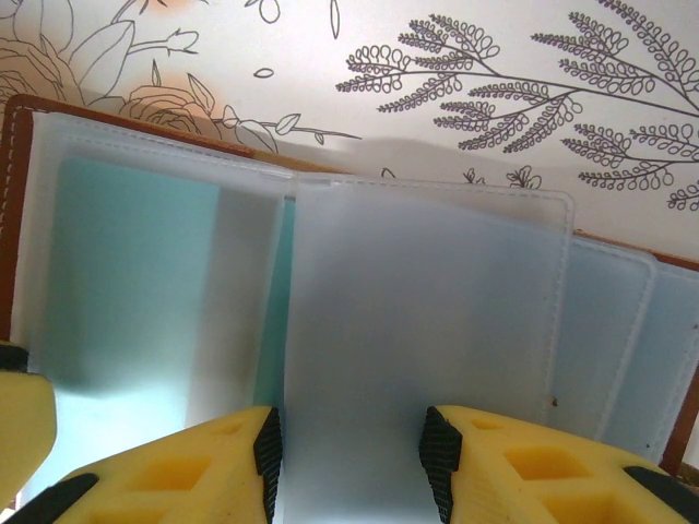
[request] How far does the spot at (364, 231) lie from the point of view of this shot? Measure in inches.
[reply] Its depth is about 3.3 inches.
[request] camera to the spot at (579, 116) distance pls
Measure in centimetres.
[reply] Estimated at 8.7 centimetres.
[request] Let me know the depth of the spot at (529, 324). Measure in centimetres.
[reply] The spot at (529, 324) sits about 8.6 centimetres away.
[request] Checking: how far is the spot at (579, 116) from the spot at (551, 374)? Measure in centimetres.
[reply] ~5.3 centimetres
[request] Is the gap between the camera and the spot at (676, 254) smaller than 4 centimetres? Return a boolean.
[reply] False
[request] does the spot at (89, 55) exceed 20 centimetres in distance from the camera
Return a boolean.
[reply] False
